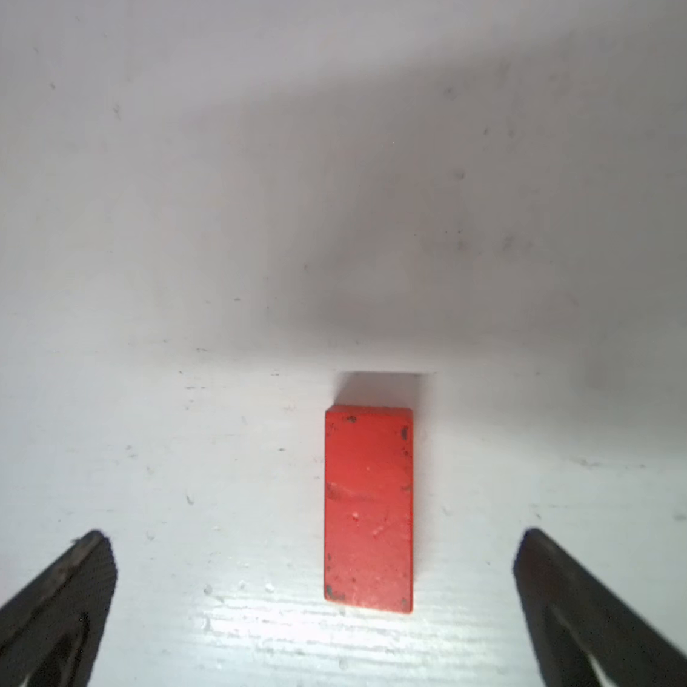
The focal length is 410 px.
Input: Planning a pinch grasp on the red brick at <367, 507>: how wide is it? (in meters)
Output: 0.029 m
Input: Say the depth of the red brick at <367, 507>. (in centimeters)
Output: 13.5 cm
